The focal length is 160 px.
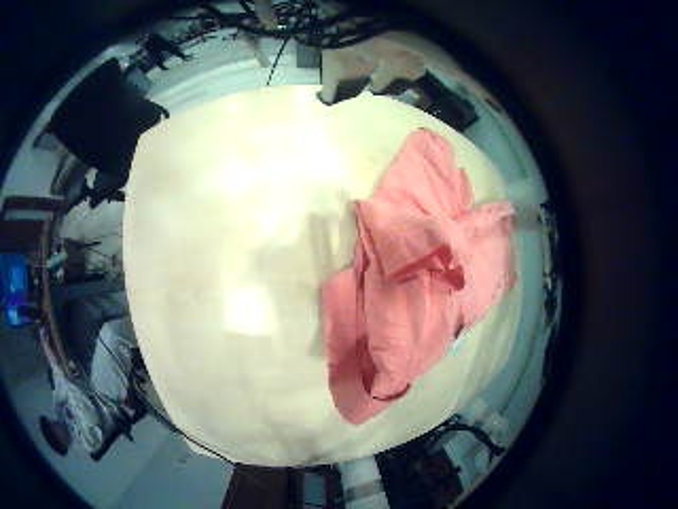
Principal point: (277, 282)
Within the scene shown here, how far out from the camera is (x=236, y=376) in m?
0.200

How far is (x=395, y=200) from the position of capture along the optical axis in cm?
14.0

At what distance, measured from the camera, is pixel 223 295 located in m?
0.189

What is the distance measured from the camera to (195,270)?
7.44 inches

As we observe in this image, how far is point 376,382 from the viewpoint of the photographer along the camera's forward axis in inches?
3.73

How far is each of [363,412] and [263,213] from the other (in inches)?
8.56

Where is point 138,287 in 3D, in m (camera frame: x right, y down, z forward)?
(-0.222, 0.008, 0.203)

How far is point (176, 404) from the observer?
0.736 ft

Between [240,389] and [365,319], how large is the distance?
0.650ft

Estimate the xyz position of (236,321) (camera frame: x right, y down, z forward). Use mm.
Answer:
(-51, 49, 191)

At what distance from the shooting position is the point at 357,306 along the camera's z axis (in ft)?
0.436

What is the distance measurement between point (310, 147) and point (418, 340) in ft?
0.788

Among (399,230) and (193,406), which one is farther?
(193,406)

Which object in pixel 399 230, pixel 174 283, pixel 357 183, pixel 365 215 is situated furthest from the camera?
pixel 174 283

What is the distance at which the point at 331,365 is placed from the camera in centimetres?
14.5

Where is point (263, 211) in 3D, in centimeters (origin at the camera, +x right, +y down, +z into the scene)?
(-1.6, -8.2, 17.3)

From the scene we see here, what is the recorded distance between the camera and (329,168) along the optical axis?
161mm

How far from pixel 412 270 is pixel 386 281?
0.022 meters

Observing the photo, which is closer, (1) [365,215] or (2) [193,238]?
(1) [365,215]

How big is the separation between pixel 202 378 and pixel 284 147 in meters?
0.347

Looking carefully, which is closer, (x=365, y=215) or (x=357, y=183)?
(x=365, y=215)

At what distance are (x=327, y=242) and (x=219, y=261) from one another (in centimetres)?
12.9

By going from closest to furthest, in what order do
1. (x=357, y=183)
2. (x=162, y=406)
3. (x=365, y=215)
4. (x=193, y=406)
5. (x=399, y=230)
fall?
(x=399, y=230) < (x=365, y=215) < (x=357, y=183) < (x=193, y=406) < (x=162, y=406)
